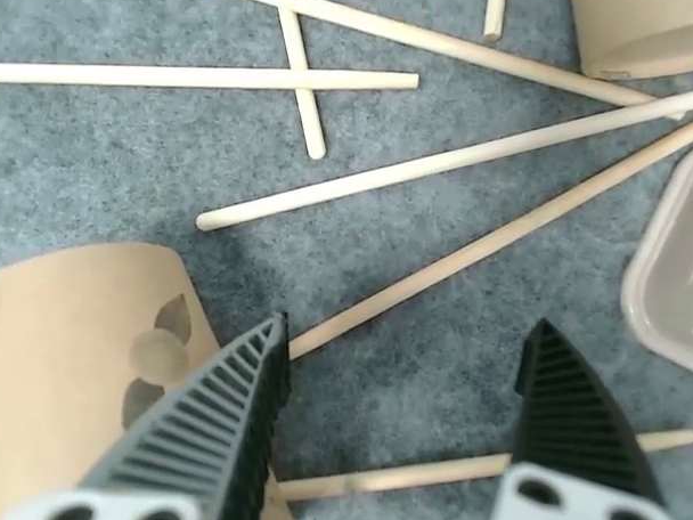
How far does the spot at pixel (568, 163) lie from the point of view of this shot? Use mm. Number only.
168
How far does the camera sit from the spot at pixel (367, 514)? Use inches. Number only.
6
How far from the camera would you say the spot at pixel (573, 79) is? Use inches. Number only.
7
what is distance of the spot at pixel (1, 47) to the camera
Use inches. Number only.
6
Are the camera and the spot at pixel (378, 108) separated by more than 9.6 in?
No.
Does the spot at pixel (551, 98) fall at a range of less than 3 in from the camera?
No.
